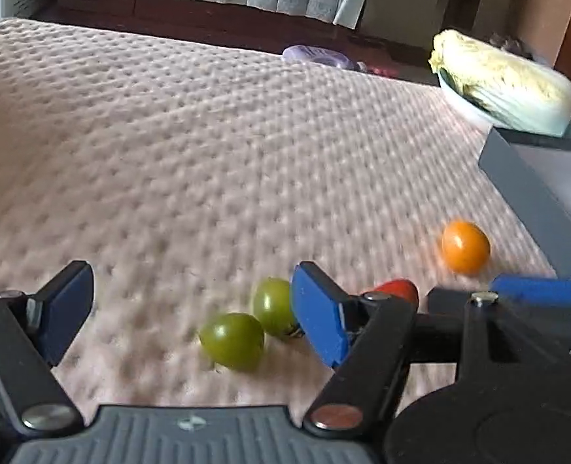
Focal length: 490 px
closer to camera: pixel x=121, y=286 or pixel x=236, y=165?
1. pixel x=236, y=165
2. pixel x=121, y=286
2
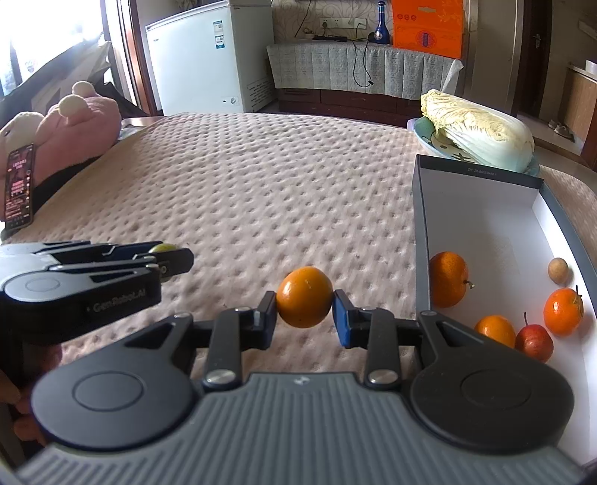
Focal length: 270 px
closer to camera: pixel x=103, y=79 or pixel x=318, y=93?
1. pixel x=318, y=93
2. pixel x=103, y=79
2
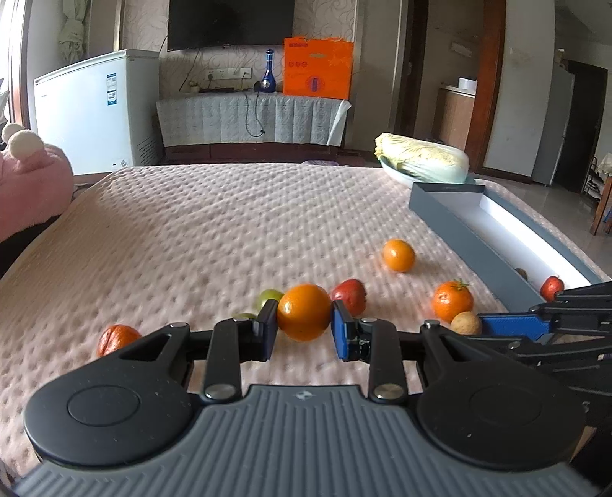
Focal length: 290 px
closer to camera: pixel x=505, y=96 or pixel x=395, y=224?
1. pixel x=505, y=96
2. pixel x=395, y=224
2
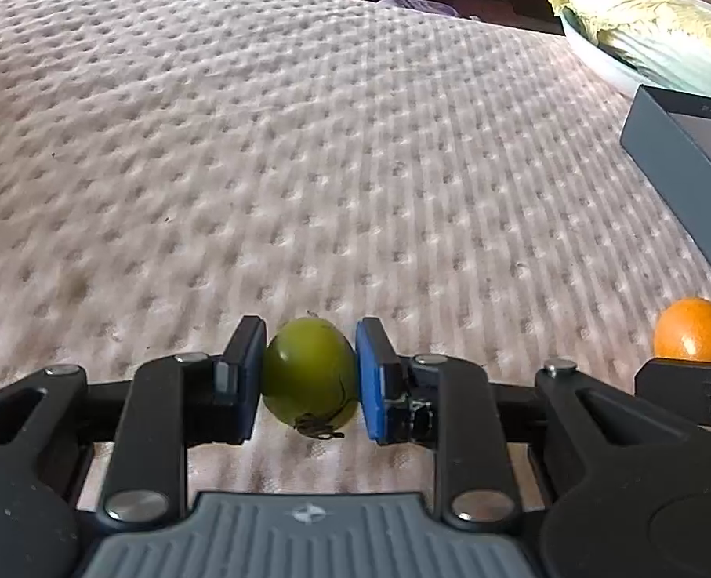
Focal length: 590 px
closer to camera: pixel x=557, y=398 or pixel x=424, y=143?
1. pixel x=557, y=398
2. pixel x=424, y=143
1
